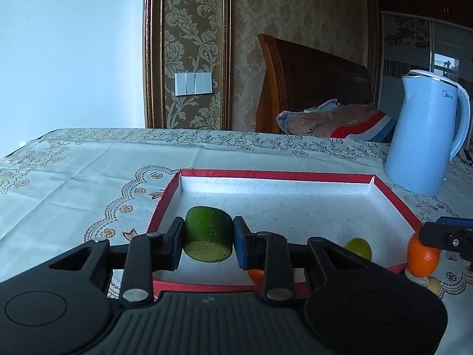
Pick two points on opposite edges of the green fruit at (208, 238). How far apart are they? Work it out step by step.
Physical span ≈ 3.3 cm
Endpoints: (207, 262), (210, 207)
Span in the image = √((210 − 207)² + (262 − 207)²) = 55 px
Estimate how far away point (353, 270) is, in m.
0.064
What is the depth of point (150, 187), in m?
0.370
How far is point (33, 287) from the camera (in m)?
0.052
